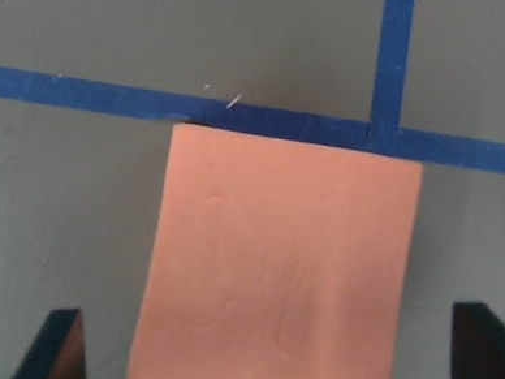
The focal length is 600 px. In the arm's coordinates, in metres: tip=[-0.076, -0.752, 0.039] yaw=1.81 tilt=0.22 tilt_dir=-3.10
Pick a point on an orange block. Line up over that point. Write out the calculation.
Orange block: at (272, 298)
Going straight down, the gripper lands at: (263, 320)
Offset right in the picture ≈ 0.000 m
Offset up in the picture ≈ 0.010 m
Picture right, in the arm's axes = (cos(yaw), sin(yaw)) = (cos(1.81), sin(1.81)) = (-0.237, 0.972)
Picture up, in the arm's axes = (-sin(yaw), cos(yaw)) = (-0.972, -0.237)
Move = offset right × picture right + offset up × picture up = 0.000 × (-0.237, 0.972) + 0.010 × (-0.972, -0.237) = (-0.010, -0.002) m
Target = tip + move = (-0.076, -0.752) + (-0.010, -0.002) = (-0.086, -0.754) m
Length of the move = √((-0.010)² + (-0.002)²) = 0.010 m
Lined up before moving (within 0.02 m)? 0.010 < 0.02, so yes
